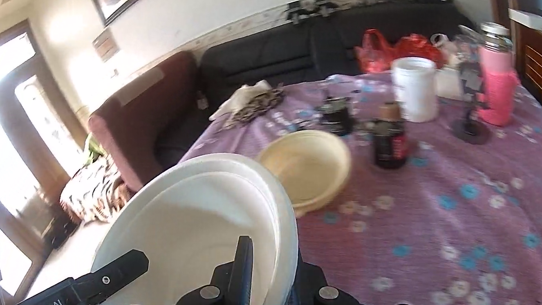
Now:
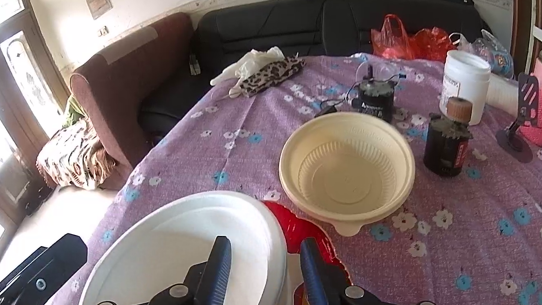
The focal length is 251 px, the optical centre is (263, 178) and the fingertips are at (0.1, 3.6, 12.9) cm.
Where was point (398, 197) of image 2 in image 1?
[332, 187]
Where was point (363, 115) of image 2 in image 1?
[313, 131]
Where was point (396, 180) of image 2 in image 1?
[334, 177]
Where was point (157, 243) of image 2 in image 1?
[155, 220]
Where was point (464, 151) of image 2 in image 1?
[403, 144]
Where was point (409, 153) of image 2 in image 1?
[346, 155]
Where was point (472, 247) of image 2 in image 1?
[411, 222]
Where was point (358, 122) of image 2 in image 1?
[310, 137]
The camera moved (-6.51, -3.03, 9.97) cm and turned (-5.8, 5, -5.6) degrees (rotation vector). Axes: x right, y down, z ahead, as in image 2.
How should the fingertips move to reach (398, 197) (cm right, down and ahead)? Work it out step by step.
Match in image 1: (332, 187)
Lens distortion: too large to triangulate
Depth by eye ≈ 20.9 cm
Right of the camera ≈ 12.5 cm
Down from the camera ≈ 1.7 cm
From the fingertips = (right, down, depth) - fingertips = (12.5, 1.7, 20.9) - (0.1, 3.6, 12.9) = (12.4, -1.9, 8.0) cm
Would the fingertips close on that exact spot? no
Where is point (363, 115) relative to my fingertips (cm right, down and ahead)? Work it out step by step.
Match in image 1: (313, 131)
Lens distortion: too large to triangulate
Depth by eye ≈ 27.6 cm
Right of the camera ≈ 11.9 cm
Down from the camera ≈ -7.5 cm
From the fingertips = (right, down, depth) - fingertips = (11.9, -7.5, 27.6) - (0.1, 3.6, 12.9) = (11.8, -11.1, 14.7) cm
Would the fingertips close on that exact spot? no
